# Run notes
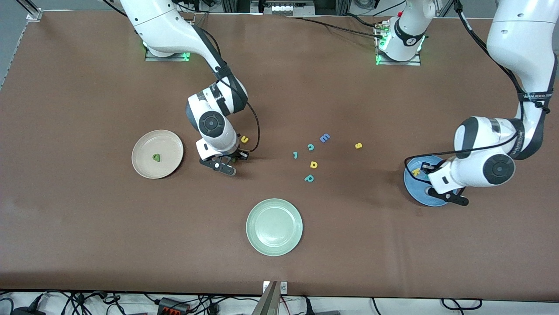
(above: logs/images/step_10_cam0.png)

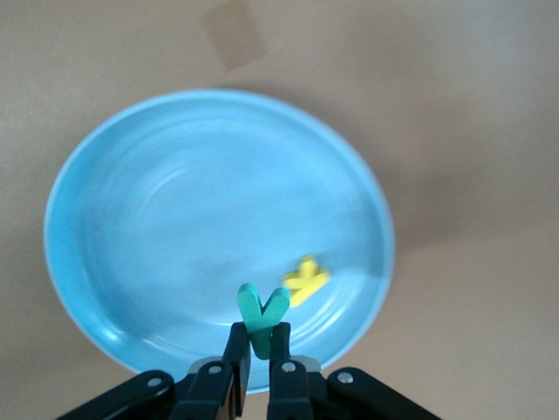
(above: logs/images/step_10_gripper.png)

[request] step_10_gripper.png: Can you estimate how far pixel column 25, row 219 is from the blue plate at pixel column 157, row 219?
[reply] 3.3 inches
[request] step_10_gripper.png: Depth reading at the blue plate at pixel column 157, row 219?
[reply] 8.0 inches
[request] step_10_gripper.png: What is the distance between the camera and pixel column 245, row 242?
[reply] 8.3 inches
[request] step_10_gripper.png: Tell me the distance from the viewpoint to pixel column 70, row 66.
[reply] 6.9 inches
